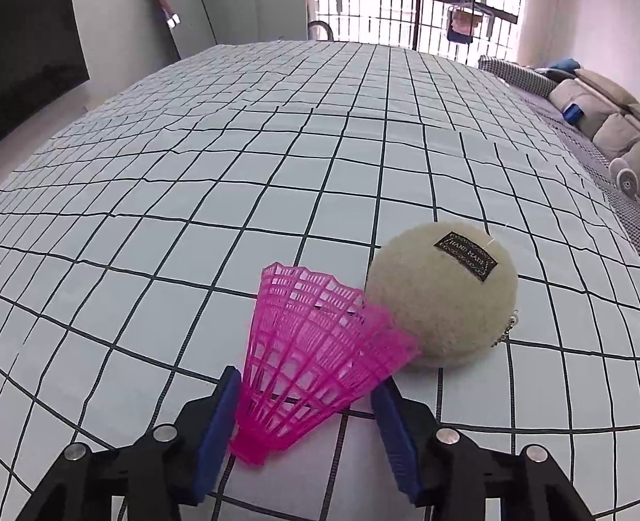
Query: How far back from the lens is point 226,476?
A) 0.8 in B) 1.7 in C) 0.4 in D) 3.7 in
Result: D
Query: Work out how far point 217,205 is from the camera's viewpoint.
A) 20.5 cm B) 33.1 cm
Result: A
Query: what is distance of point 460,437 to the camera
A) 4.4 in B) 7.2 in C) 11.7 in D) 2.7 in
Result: D
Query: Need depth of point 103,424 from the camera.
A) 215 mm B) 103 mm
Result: B
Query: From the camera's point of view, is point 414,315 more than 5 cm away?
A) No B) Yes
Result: B
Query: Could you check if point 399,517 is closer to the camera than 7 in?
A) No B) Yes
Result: B
